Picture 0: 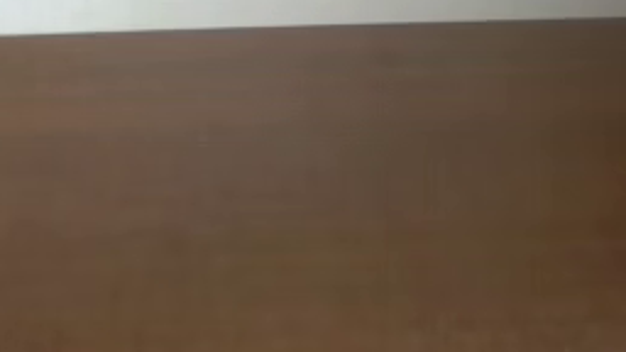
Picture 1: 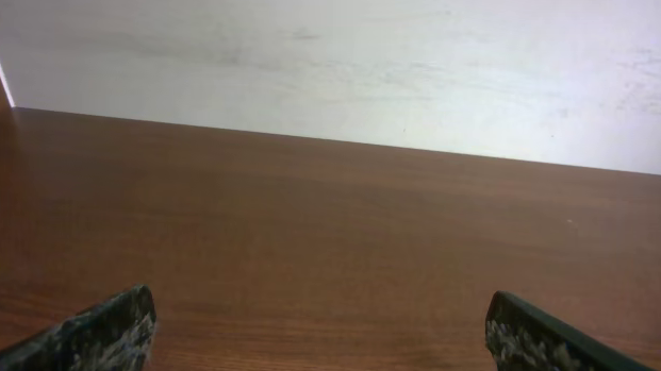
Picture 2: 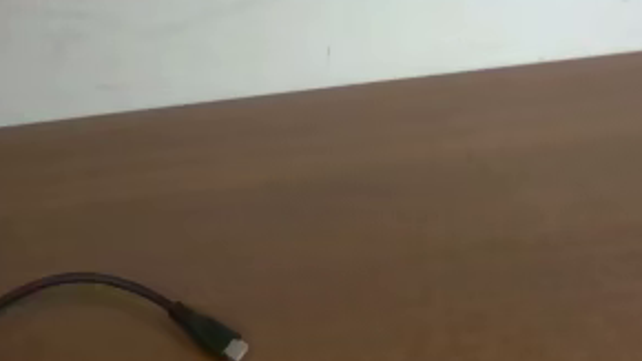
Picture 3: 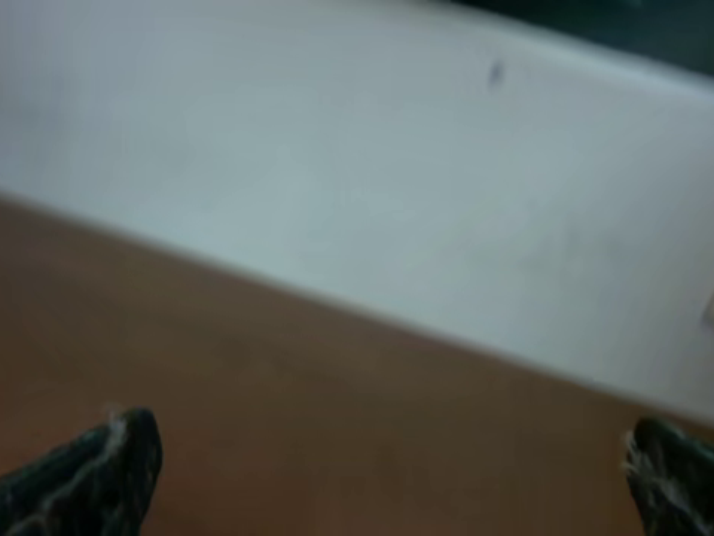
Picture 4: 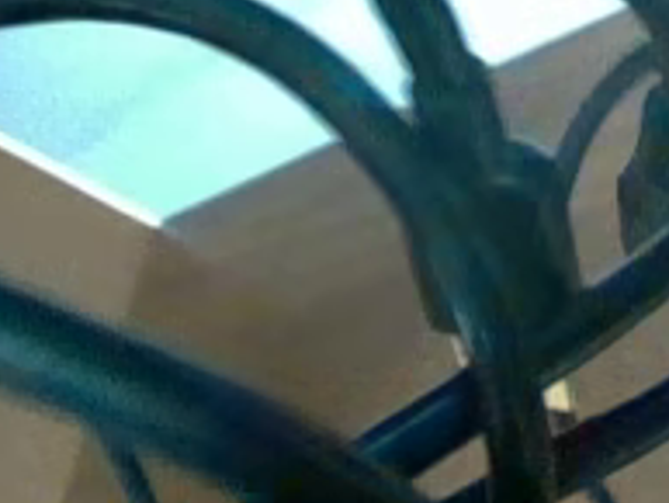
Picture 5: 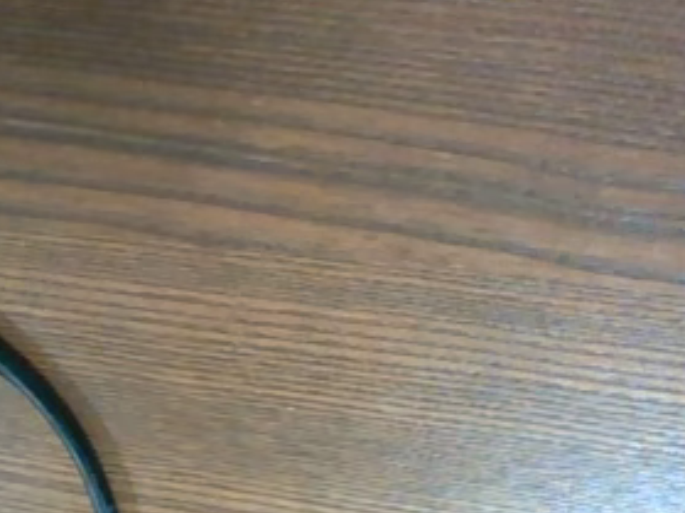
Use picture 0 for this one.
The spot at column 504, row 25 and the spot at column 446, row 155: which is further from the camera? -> spot at column 504, row 25
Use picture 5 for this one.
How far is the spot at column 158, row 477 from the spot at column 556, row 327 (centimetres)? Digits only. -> 10.3
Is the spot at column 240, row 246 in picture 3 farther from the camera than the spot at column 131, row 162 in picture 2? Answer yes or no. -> Yes.
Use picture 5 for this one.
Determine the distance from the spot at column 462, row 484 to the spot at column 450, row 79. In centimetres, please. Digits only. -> 9.6
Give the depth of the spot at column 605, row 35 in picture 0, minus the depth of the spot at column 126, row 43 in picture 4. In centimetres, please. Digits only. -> -23.8
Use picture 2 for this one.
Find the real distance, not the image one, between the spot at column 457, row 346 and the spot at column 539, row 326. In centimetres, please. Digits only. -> 4.4
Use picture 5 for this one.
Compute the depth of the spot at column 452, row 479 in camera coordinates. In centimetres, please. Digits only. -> 19.8
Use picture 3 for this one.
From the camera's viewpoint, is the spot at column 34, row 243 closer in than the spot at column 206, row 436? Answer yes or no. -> No.
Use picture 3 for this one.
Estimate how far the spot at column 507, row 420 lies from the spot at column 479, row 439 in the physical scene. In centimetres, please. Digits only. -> 5.9
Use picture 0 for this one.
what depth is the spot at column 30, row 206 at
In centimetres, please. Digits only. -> 41.4
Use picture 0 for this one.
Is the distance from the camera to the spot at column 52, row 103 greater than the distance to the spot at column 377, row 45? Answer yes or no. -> No.
